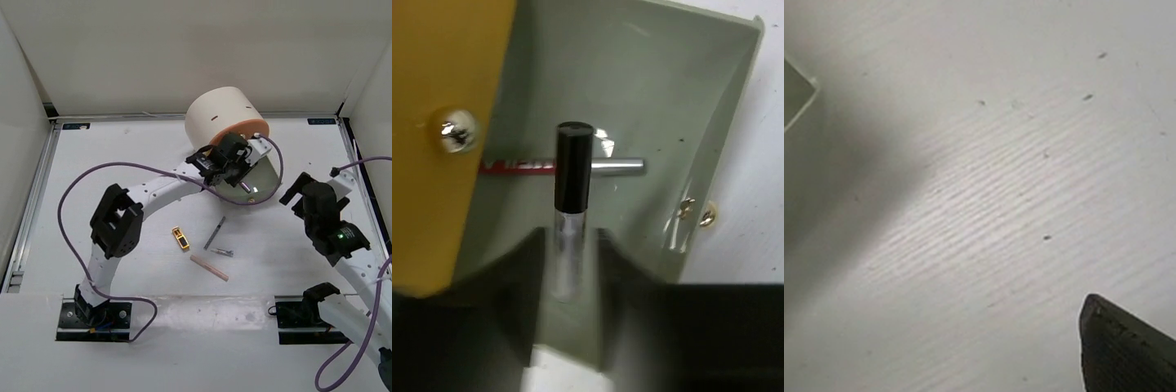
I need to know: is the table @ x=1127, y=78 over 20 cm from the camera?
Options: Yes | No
Yes
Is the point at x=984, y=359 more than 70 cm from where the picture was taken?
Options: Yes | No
No
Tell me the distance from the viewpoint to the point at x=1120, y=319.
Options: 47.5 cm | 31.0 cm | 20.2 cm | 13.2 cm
13.2 cm
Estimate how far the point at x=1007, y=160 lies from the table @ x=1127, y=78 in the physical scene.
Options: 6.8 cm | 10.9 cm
6.8 cm
